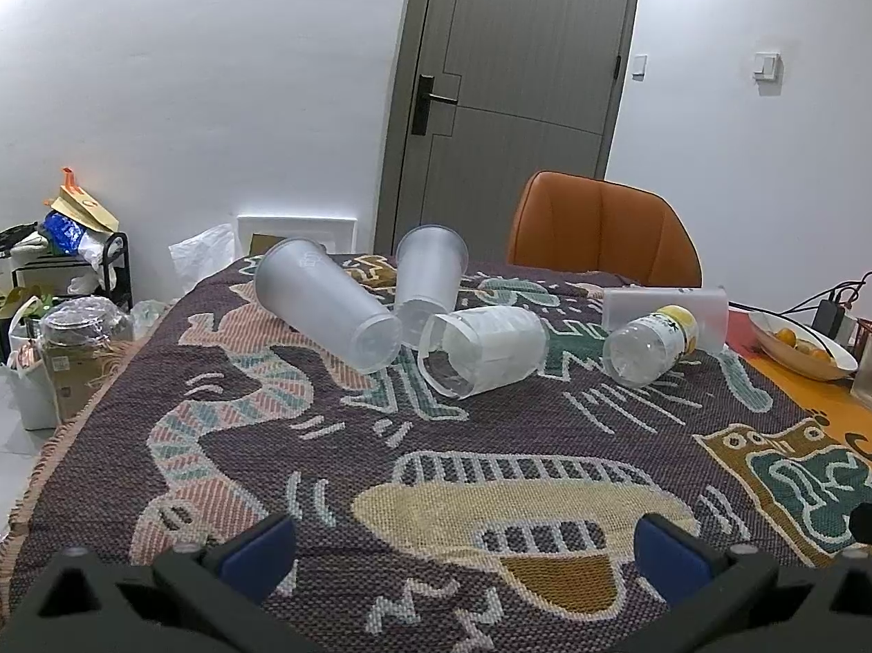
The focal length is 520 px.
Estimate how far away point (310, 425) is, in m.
0.357
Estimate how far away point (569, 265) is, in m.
1.060
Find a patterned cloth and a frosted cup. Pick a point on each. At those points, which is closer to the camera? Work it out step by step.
Patterned cloth: pixel (474, 525), depth ≈ 29.9 cm
Frosted cup: pixel (298, 282), depth ≈ 43.8 cm
Depths: 29.9 < 43.8
Closer: patterned cloth
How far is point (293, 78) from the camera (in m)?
1.528
